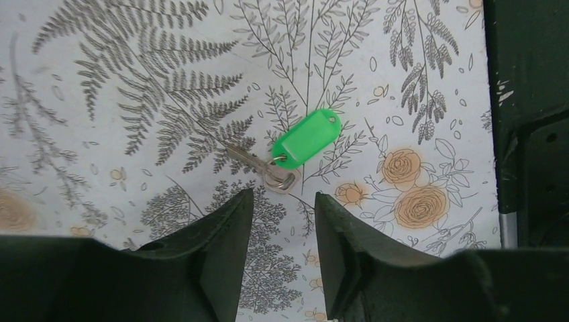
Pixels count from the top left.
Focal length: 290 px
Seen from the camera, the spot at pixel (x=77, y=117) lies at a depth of 0.175 metres.
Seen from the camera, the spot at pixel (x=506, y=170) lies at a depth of 0.199 metres.
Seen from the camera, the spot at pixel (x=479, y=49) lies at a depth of 0.162 metres.
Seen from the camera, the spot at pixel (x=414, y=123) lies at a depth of 0.182 metres.
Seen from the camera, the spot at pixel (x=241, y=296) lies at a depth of 0.255 metres.
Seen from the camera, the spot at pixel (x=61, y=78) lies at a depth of 0.164 metres.
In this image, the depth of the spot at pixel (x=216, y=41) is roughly 0.157 metres.
